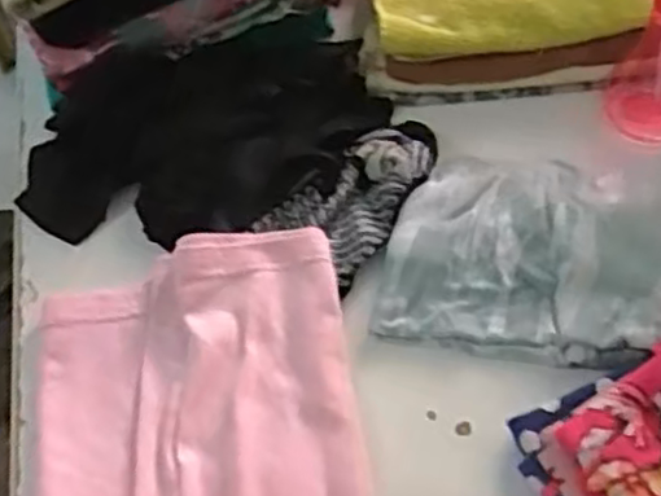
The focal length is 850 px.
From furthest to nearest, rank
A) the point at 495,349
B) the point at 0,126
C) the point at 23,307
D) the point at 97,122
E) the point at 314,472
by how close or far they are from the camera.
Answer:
the point at 0,126 → the point at 97,122 → the point at 23,307 → the point at 495,349 → the point at 314,472

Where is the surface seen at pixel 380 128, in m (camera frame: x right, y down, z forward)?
(0.039, -0.093, 0.659)

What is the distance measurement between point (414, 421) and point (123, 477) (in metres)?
0.175

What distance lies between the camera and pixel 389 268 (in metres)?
0.578

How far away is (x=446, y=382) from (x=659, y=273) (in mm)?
153

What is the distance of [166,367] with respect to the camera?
56.3 cm

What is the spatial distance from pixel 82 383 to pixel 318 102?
0.275 metres

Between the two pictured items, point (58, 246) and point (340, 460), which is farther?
point (58, 246)

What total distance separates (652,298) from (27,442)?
15.70 inches

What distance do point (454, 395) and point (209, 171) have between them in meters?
0.258

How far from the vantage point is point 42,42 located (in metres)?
0.682

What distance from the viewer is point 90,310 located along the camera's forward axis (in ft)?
1.947

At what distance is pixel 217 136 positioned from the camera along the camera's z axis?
675 mm

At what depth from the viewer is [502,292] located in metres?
0.560

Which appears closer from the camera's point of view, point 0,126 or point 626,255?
point 626,255

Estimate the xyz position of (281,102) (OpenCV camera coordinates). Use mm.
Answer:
(-38, -117, 681)

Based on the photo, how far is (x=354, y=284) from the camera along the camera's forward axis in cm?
58.3

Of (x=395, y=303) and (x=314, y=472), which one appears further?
(x=395, y=303)

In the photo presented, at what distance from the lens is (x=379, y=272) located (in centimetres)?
57.8

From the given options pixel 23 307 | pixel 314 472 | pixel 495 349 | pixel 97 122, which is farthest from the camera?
pixel 97 122

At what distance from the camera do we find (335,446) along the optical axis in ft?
1.662

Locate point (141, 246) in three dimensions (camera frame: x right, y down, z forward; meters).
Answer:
(-0.140, -0.002, 0.649)

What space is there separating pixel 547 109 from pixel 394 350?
25.5 cm
